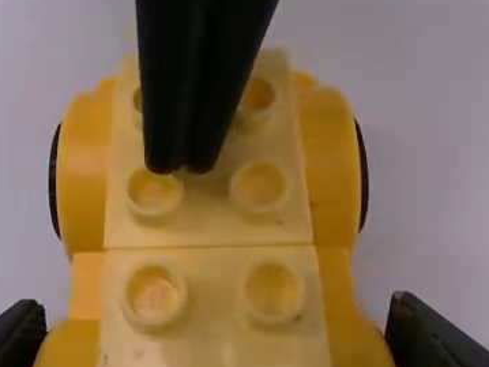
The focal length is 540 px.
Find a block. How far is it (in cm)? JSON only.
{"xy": [214, 362], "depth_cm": 7.1}
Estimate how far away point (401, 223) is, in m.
0.124
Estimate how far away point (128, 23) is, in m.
0.157
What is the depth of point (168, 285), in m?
0.077
